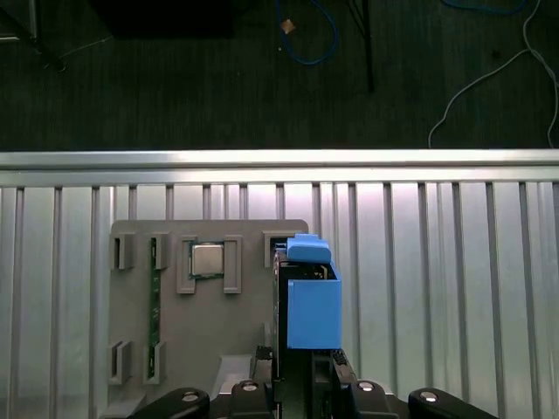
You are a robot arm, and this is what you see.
Prompt: Depth-wise, the bright edge rail @ (279, 158) or the surface at (450, 58): which comes first?
Response: the bright edge rail @ (279, 158)

Prompt: what is distance of the surface at (155, 73) to the camera
Response: I'd say 120 centimetres.

Prompt: When you look at this photo, can you tell me which of the two, the surface at (534, 278) or the surface at (265, 68), is positioned farther away from the camera that took it?
Response: Farther: the surface at (265, 68)

Prompt: How far is the surface at (454, 135) from me, looking through this camera?
Response: It's roughly 124 centimetres from the lens.

Prompt: Give me the depth of the surface at (442, 17).
Response: 128 centimetres.

Prompt: For this image, is the surface at (70, 319) less than 20 centimetres away from the camera?
Response: Nope.

